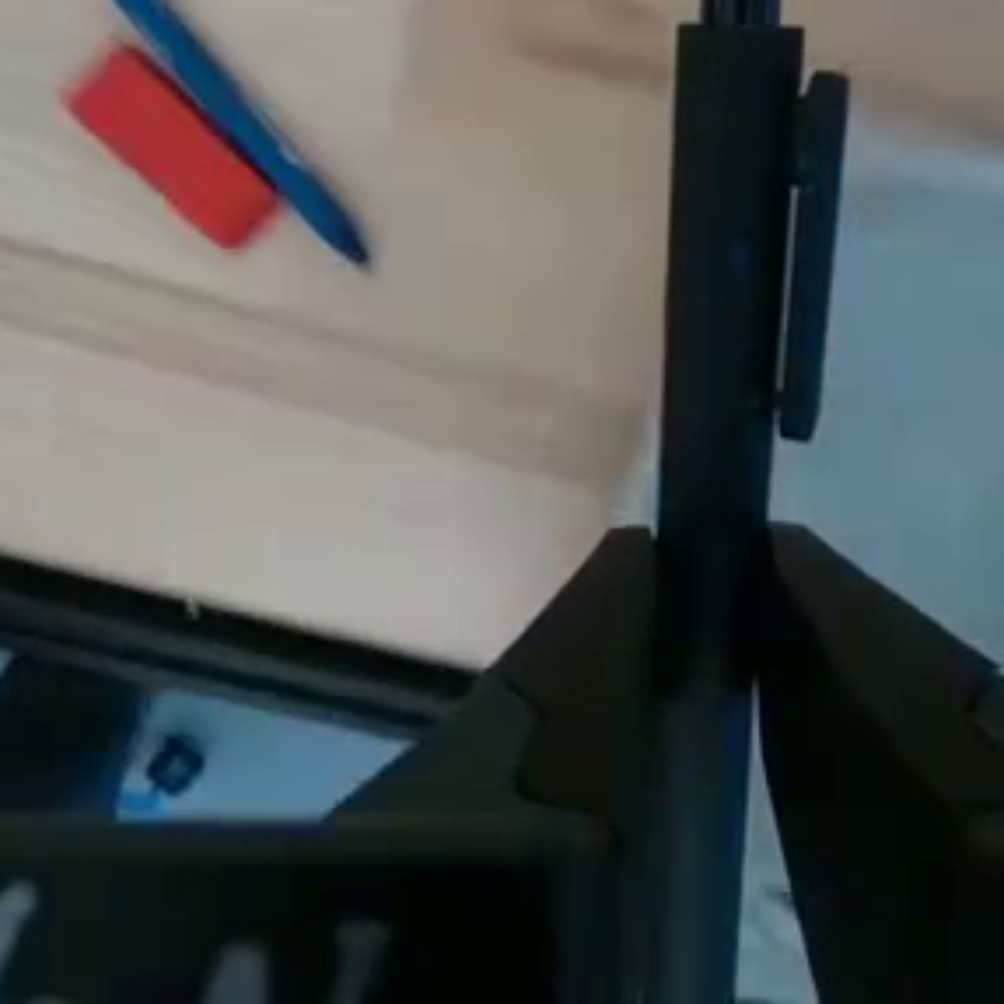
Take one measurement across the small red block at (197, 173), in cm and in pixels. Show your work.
Actual span ~ 4.7 cm
Edges: (95, 70), (253, 229)
Span in the image = sqrt((253 - 95)**2 + (229 - 70)**2) = 224 px
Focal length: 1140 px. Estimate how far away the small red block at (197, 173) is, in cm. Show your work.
Distance = focal length * actual span / span in the image = 1140 * 4.7 / 224 = 23.9 cm
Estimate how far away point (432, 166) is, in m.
0.260
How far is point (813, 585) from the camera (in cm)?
9.0
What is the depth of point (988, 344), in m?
0.275
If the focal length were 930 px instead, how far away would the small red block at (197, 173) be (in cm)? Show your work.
Distance = focal length * actual span / span in the image = 930 * 4.7 / 224 = 19.5 cm
